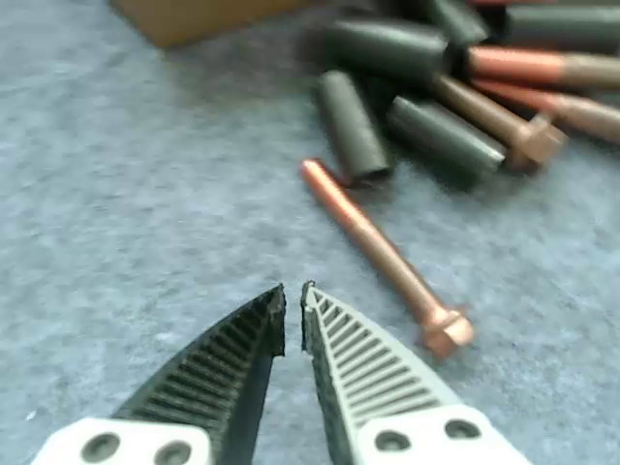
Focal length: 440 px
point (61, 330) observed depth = 16.2 cm
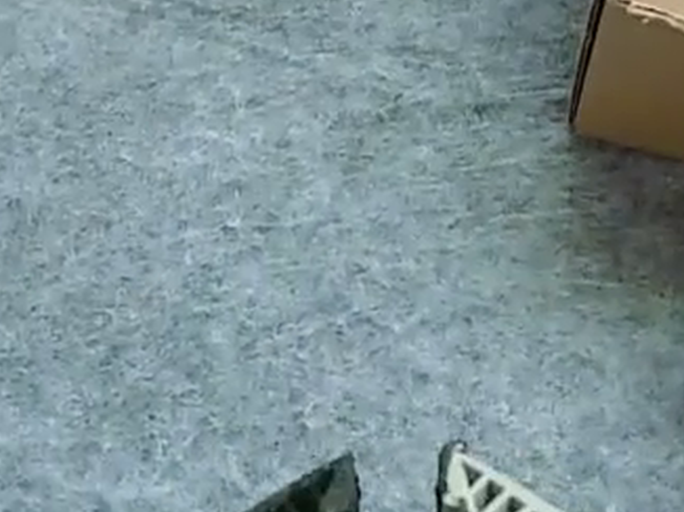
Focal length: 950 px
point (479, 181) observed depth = 20.5 cm
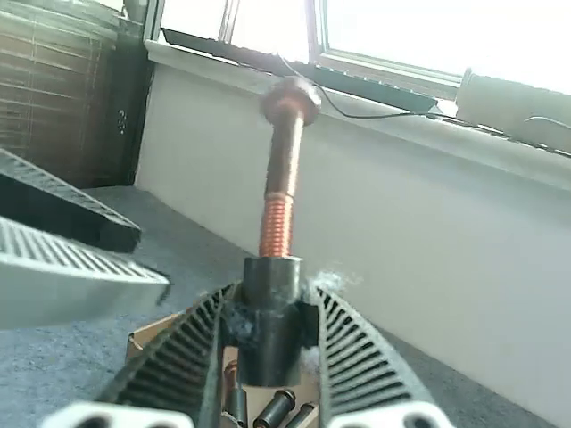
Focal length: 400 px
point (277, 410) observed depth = 32.7 cm
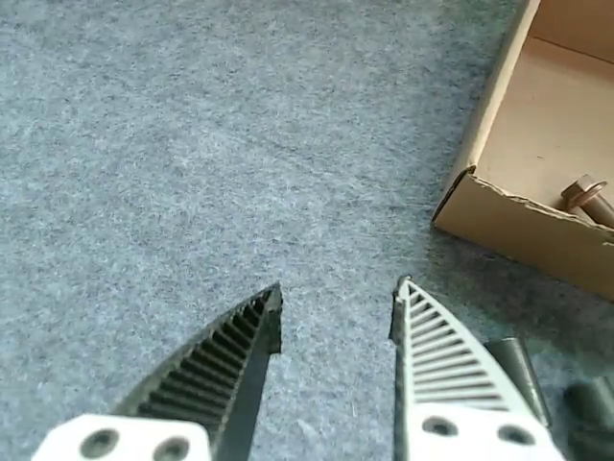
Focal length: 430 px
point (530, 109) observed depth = 24.2 cm
